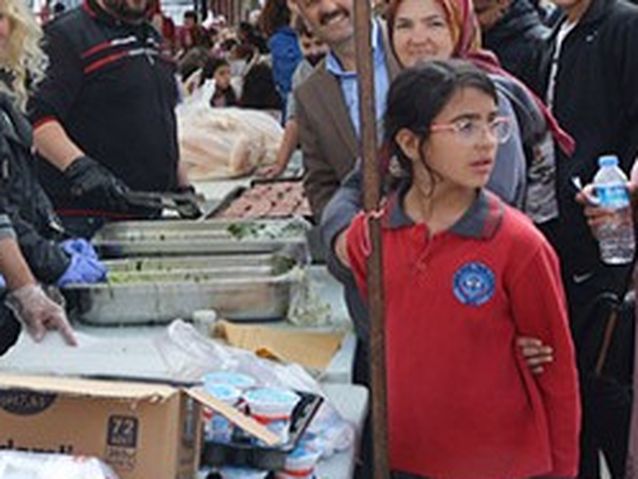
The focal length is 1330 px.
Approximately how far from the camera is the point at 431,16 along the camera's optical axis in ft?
10.8

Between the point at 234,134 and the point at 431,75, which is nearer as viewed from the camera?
the point at 431,75

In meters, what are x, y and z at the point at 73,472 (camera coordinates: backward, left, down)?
(-1.62, 0.30, 0.29)

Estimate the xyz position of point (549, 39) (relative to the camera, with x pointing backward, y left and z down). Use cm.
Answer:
(-473, -78, -69)

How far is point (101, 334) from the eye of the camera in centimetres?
324

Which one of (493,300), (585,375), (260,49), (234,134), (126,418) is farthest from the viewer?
(260,49)

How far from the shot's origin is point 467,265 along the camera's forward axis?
2609 millimetres

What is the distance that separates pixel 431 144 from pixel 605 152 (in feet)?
5.73

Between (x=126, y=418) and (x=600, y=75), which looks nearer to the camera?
(x=126, y=418)

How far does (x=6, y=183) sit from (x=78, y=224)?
94 cm

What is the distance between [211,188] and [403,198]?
3.34 metres

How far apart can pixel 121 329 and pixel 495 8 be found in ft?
6.79

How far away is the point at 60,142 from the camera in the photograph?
4.22m

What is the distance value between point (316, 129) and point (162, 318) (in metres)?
0.66

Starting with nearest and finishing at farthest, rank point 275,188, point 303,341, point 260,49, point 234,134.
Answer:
point 303,341, point 275,188, point 234,134, point 260,49

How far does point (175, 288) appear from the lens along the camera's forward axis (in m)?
3.36

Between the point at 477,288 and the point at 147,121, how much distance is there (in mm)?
2301

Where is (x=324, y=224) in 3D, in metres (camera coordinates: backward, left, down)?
(-3.08, -0.01, -0.04)

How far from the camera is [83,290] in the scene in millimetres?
3311

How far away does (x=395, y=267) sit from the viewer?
8.85 ft

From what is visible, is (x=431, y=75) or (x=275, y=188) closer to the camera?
(x=431, y=75)

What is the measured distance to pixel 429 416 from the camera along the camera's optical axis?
2661 mm

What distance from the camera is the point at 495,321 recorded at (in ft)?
8.55
